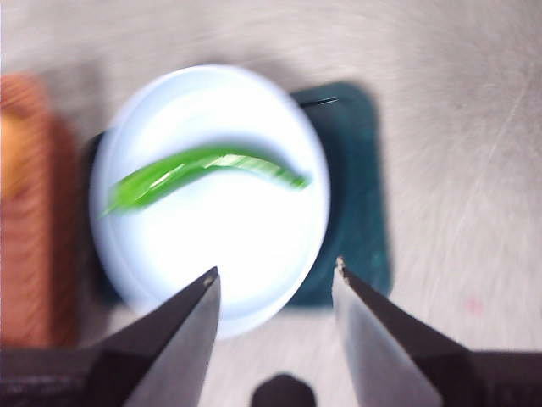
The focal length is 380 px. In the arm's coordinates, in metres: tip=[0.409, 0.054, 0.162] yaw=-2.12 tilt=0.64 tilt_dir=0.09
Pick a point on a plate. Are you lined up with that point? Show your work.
Plate: at (279, 281)
Where the gripper would land, going straight down: (359, 265)
Offset right in the image ~ -0.055 m
Offset up in the image ~ -0.012 m
Image right, in the arm's axes = (cos(yaw), sin(yaw)) = (cos(-2.12), sin(-2.12)) = (-0.522, -0.853)
Image up, in the arm's axes = (-sin(yaw), cos(yaw)) = (0.853, -0.522)
Move = offset right * image right + offset up * image up = -0.055 * (-0.522, -0.853) + (-0.012) * (0.853, -0.522) = (0.018, 0.053) m
New position = tip + move = (0.409, 0.054) + (0.018, 0.053) = (0.427, 0.107) m
Distance to move = sqrt(0.018**2 + 0.053**2) = 0.056 m
Lined up (within 0.02 m)? 0.056 >= 0.02, so no
